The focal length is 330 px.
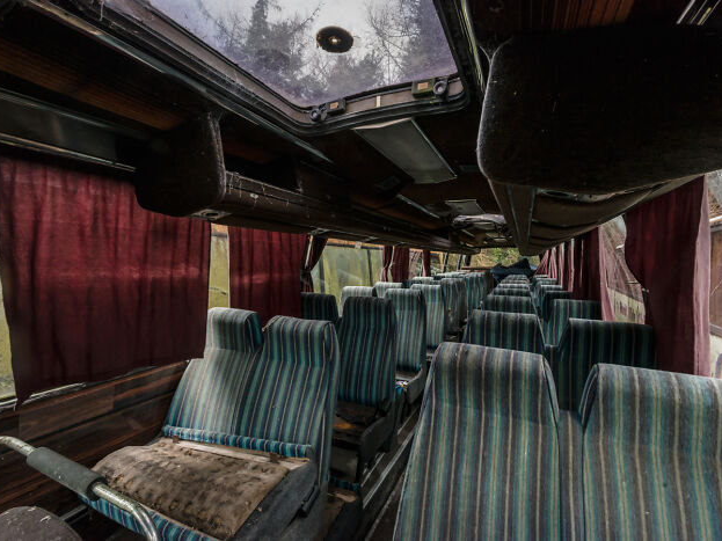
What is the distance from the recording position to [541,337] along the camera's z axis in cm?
220

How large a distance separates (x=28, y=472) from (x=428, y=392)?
2.57m

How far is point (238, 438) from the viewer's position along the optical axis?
2.20 m

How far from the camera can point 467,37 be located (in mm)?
1117

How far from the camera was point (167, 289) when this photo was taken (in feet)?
7.97

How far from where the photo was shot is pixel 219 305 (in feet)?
11.2

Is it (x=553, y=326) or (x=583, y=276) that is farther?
(x=583, y=276)

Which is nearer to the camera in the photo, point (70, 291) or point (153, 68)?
point (153, 68)

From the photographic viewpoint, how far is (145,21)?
3.54 feet

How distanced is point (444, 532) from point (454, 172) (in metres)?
2.46

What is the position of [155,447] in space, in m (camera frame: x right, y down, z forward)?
(-1.34, 1.16, 2.19)

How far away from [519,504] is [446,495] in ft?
0.87

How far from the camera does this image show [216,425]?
237cm

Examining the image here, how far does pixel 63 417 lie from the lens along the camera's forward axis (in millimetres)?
2243

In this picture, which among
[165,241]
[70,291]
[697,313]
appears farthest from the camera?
[165,241]

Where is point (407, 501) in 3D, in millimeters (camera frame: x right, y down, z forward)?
(185, 904, 1271)

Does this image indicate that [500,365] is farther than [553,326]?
No

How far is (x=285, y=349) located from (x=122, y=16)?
1916 millimetres

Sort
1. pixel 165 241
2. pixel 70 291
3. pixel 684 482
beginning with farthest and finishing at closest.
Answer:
pixel 165 241, pixel 70 291, pixel 684 482

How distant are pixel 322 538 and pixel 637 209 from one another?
3005 millimetres

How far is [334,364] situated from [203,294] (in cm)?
125

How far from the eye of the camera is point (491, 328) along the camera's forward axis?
90.8 inches

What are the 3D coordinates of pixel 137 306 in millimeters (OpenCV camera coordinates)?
(-1505, 243, 2257)
